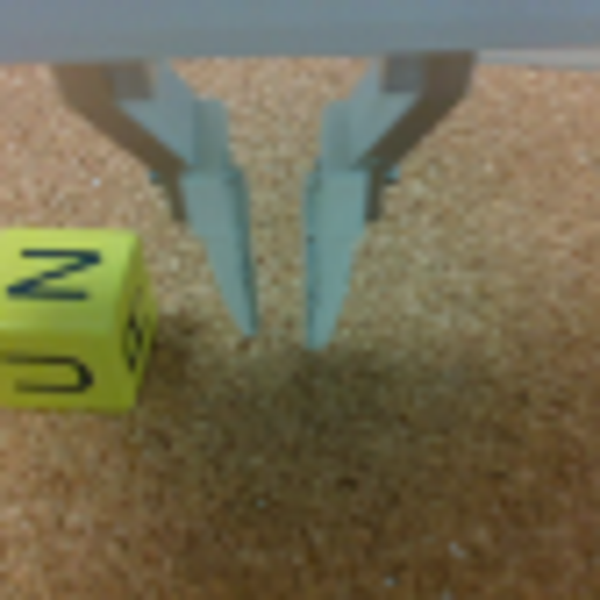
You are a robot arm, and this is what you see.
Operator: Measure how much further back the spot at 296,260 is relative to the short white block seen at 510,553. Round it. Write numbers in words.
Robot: not in this picture
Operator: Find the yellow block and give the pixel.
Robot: 67,317
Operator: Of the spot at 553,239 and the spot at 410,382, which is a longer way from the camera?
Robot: the spot at 553,239
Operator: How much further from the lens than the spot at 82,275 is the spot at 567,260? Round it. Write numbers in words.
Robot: five centimetres
